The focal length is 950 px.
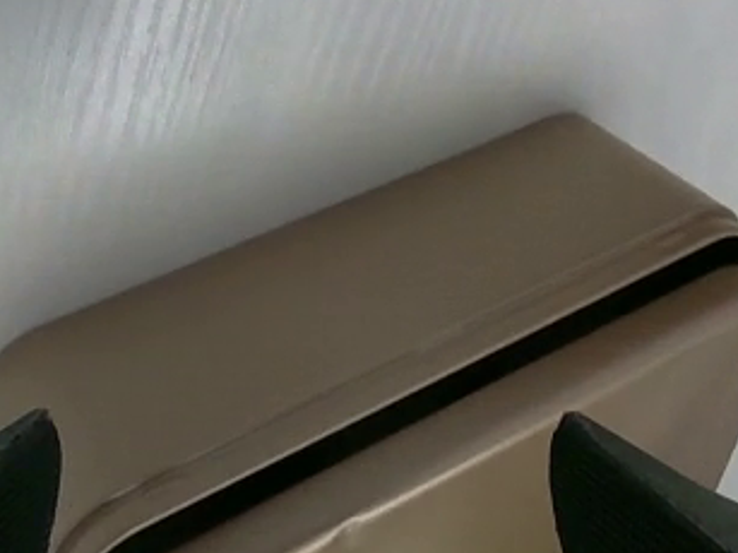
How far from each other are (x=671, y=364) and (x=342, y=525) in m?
0.087

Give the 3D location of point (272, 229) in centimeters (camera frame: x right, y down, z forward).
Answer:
(-2.3, -1.1, 22.4)

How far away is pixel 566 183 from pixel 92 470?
129mm

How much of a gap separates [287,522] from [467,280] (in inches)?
2.61

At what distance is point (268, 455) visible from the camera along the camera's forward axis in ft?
0.572

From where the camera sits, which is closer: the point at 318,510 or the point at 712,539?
the point at 712,539

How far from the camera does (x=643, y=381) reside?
0.216 m

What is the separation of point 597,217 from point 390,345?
2.43 inches

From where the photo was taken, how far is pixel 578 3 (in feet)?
0.784

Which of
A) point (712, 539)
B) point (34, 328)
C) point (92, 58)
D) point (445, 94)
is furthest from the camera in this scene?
point (445, 94)

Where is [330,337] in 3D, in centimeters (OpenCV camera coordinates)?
(-0.8, 1.3, 19.6)

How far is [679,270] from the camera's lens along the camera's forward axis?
0.724ft

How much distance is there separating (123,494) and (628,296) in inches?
4.61

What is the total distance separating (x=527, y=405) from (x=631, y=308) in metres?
0.036

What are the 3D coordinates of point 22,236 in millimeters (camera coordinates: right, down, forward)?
(-71, -8, 190)

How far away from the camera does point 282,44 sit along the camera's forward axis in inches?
7.83

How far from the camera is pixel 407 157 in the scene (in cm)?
23.6

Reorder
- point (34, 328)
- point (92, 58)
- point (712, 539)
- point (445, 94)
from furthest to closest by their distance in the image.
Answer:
1. point (445, 94)
2. point (34, 328)
3. point (92, 58)
4. point (712, 539)

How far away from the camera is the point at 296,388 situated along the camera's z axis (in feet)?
0.611

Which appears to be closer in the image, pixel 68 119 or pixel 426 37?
pixel 68 119

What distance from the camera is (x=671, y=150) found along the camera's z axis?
295 millimetres

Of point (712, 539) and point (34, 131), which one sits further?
point (34, 131)

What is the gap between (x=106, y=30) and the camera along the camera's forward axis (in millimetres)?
176
